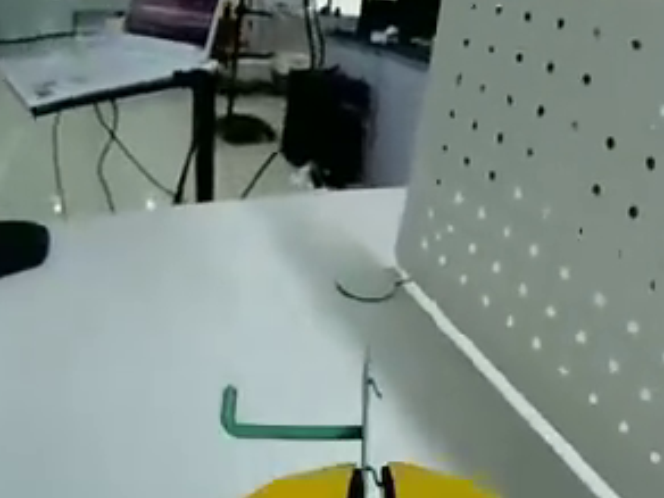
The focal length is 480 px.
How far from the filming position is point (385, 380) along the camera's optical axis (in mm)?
304

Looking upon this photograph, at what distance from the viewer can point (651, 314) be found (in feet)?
0.639

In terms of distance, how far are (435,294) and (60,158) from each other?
3015 millimetres

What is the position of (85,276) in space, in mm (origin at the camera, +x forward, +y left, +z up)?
(362, 205, -23)

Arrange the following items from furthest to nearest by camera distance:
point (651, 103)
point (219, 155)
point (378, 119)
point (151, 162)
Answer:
point (219, 155) > point (151, 162) > point (378, 119) > point (651, 103)

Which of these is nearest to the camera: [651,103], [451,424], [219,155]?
[651,103]

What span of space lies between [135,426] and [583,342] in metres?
0.257

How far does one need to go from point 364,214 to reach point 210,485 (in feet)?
1.155

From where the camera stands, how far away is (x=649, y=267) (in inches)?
7.65

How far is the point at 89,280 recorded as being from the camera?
35.8 cm

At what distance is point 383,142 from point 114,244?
2.136m

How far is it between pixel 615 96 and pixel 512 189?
9.2 cm

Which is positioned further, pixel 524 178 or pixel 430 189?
pixel 430 189

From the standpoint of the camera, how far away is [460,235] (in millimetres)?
329

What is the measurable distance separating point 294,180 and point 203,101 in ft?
6.080

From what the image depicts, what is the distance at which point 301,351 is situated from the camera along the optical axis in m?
0.323

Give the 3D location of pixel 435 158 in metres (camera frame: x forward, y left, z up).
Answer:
(0.345, -0.076, 0.067)

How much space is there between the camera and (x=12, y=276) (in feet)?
1.130

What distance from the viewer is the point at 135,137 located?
9.963 ft

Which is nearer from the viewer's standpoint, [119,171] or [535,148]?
[535,148]

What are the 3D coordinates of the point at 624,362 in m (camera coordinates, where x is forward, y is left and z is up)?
(0.212, -0.151, -0.060)

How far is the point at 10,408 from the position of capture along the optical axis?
235mm

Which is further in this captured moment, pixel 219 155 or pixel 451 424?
pixel 219 155
